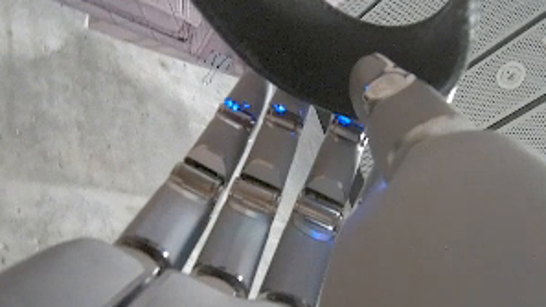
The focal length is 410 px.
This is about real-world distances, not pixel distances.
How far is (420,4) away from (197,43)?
0.916m

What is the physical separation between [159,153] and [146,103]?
4.27 inches

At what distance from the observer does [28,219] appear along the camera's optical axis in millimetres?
565

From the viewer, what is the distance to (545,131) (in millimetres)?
1103

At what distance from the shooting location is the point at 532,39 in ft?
3.841

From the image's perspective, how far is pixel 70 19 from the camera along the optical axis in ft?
2.683

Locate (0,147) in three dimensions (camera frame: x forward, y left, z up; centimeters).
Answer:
(59.2, 37.2, 0.3)

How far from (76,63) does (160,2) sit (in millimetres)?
205

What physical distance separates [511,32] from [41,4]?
3.917 feet

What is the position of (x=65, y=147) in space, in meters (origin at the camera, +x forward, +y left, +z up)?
(0.668, 0.324, 0.004)

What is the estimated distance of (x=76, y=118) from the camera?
713 mm

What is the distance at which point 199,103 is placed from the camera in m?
1.002

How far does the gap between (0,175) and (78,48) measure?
300mm

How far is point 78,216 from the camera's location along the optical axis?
622 mm

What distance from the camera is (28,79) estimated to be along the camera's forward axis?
68.0 centimetres

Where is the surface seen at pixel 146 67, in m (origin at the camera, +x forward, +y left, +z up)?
(0.916, 0.267, 0.164)

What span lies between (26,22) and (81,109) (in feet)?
0.502

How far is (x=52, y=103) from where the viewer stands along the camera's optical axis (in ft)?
2.271
